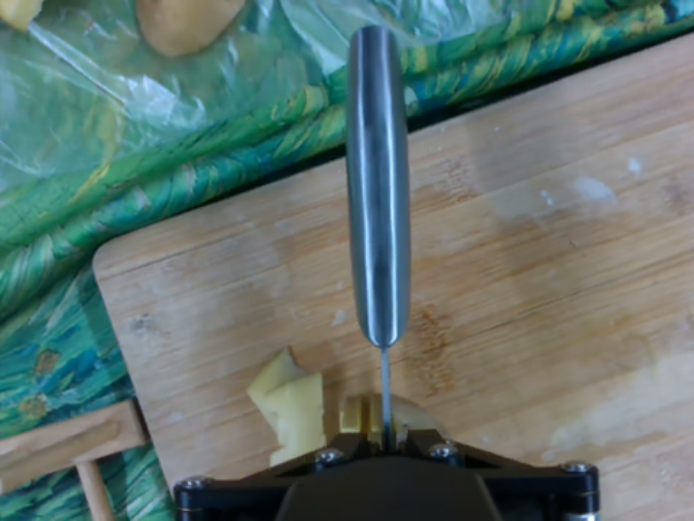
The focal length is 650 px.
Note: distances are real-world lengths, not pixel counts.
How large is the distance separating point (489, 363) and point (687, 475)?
0.112 metres

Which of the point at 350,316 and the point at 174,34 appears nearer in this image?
the point at 350,316

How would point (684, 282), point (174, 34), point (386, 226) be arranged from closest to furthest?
point (386, 226), point (684, 282), point (174, 34)

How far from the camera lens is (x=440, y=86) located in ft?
0.808

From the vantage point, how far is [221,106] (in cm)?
28.2

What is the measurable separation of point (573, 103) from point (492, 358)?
0.134 meters

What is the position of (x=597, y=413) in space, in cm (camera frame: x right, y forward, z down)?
(12.4, 24.4, 7.7)

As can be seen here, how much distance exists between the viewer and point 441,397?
0.253m

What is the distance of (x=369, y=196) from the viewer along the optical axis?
0.140 m

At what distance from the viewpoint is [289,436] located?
0.815 ft

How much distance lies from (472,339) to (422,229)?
0.060 meters

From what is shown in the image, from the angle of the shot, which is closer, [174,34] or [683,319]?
[683,319]

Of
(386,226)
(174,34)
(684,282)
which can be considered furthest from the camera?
(174,34)

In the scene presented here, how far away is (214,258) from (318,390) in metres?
0.080

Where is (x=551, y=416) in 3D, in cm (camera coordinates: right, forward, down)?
(10.1, 24.7, 7.7)

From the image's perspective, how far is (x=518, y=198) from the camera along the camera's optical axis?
24.9 cm

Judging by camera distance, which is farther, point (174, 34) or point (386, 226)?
point (174, 34)

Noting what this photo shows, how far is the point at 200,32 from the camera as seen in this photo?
0.280 metres

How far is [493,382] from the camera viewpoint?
25.0 centimetres

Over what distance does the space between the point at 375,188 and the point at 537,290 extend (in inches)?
5.65

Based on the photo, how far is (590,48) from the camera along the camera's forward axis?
238 mm

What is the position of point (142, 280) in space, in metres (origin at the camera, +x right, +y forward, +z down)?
(-0.094, 0.269, 0.009)

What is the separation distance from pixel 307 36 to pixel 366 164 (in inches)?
6.57
